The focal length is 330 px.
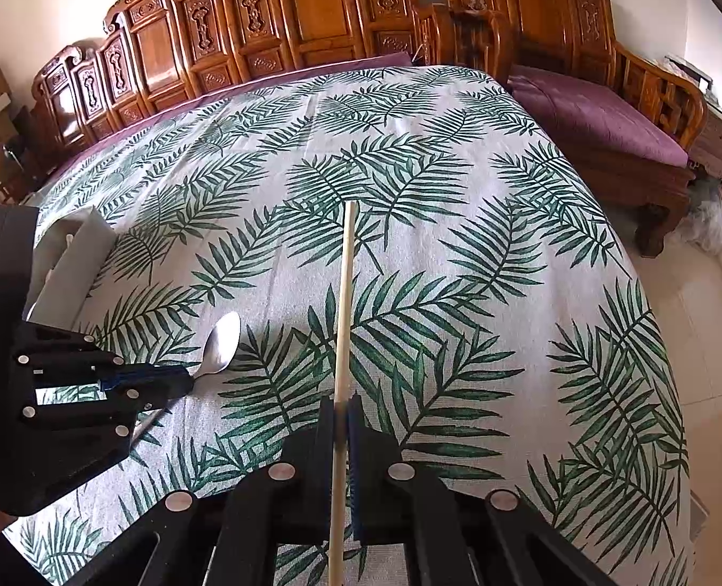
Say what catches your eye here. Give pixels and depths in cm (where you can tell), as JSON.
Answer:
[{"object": "long pale wooden chopstick", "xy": [346, 297]}, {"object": "spoon", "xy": [223, 346], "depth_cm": 20.2}, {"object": "purple cushion", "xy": [593, 110]}]

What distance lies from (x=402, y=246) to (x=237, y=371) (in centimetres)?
14.3

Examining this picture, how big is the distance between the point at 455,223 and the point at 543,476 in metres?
0.19

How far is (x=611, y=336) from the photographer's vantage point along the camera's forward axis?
17.5cm

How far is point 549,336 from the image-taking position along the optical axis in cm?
18.2

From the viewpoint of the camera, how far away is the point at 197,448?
0.536 feet

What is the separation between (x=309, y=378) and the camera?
185 mm

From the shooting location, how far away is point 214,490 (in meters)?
0.15

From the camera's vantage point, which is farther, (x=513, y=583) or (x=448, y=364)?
(x=448, y=364)

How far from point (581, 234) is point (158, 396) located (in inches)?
12.99

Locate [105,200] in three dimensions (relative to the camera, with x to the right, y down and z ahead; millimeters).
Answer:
(-399, -160, 393)

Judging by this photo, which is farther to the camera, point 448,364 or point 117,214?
point 117,214

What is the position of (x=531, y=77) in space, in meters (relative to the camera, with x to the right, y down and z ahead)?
(0.510, -0.650, 0.724)

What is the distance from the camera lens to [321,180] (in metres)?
0.30

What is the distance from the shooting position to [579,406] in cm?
15.3

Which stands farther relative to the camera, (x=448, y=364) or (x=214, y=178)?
(x=214, y=178)

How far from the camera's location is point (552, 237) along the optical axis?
0.757 feet

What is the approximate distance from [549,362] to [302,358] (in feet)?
0.49
